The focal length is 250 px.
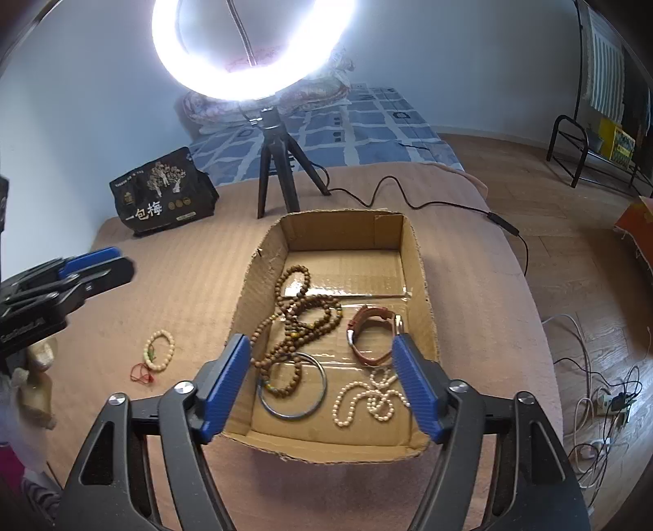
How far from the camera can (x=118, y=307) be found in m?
0.350

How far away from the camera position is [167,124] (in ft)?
2.614

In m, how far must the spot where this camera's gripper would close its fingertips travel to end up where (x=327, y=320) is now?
0.147

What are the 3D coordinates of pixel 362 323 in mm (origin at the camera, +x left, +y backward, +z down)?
(-45, -265, 56)

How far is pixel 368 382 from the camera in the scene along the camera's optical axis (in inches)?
8.75

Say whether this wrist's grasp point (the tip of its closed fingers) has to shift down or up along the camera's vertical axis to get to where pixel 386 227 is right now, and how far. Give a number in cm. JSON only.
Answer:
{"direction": "up", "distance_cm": 9.1}

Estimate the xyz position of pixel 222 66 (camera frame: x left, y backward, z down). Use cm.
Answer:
(12.3, -21.7, -25.5)

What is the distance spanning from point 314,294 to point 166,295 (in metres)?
0.248

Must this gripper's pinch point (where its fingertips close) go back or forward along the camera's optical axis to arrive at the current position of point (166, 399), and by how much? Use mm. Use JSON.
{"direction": "back", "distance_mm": 67}

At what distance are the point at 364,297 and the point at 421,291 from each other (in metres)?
0.077

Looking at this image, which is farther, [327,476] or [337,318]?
[337,318]

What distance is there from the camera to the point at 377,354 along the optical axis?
24.1 centimetres

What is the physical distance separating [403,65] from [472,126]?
60.0 centimetres

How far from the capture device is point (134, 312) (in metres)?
0.337

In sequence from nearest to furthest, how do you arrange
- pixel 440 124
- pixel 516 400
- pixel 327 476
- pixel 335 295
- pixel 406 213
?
pixel 516 400 < pixel 327 476 < pixel 335 295 < pixel 406 213 < pixel 440 124

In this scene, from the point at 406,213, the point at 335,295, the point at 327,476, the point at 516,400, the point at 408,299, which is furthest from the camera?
the point at 406,213

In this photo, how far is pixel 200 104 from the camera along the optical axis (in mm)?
827

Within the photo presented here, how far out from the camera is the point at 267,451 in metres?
0.144

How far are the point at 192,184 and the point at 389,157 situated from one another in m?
0.428

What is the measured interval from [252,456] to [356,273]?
243 millimetres

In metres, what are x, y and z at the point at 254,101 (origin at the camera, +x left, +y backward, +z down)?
(0.086, -0.260, -0.218)

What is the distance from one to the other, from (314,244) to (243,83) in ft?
0.773

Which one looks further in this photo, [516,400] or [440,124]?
[440,124]

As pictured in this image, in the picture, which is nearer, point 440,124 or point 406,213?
point 406,213

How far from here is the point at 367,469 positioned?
17.4 centimetres

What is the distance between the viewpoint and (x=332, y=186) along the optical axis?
45.4cm

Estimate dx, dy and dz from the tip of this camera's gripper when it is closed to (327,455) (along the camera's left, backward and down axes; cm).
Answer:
(-0.4, -2.3, 10.1)
